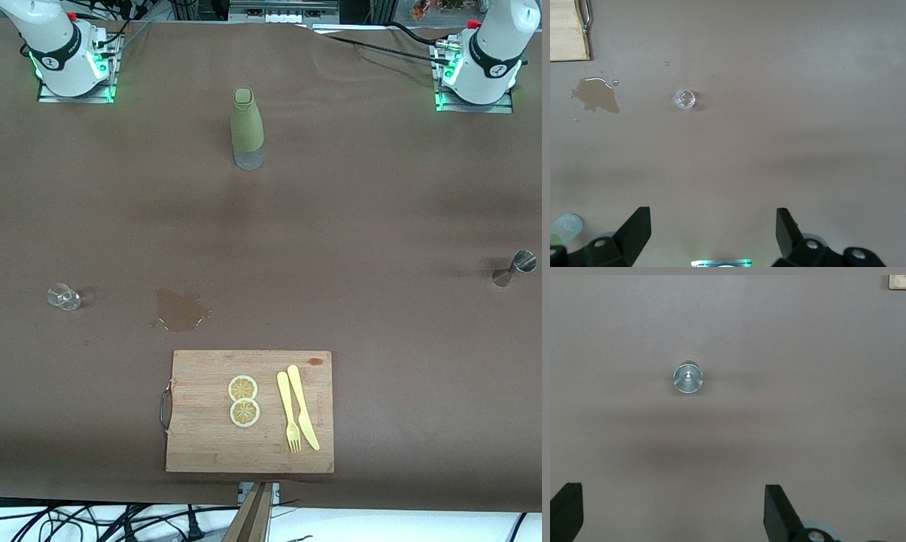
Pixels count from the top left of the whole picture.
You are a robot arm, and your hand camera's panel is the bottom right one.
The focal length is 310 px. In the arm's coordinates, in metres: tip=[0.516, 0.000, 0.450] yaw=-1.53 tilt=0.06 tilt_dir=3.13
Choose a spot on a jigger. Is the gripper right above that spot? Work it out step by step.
Jigger: at (687, 379)
Going straight down, the gripper lands at: (690, 370)
Offset right in the picture ≈ -0.006 m
Offset up in the picture ≈ -0.015 m
Picture right, in the arm's axes = (cos(yaw), sin(yaw)) = (cos(-1.53), sin(-1.53)) = (0.041, -0.999)
Picture up, in the arm's axes = (-sin(yaw), cos(yaw)) = (0.999, 0.041)
Move = offset right × picture right + offset up × picture up = -0.006 × (0.041, -0.999) + (-0.015) × (0.999, 0.041) = (-0.015, 0.005) m
Target = tip + move = (0.516, 0.000) + (-0.015, 0.005) = (0.501, 0.005) m
Distance to move = √((-0.015)² + 0.005²) = 0.016 m
Lined up (within 0.02 m)? 0.016 < 0.02, so yes
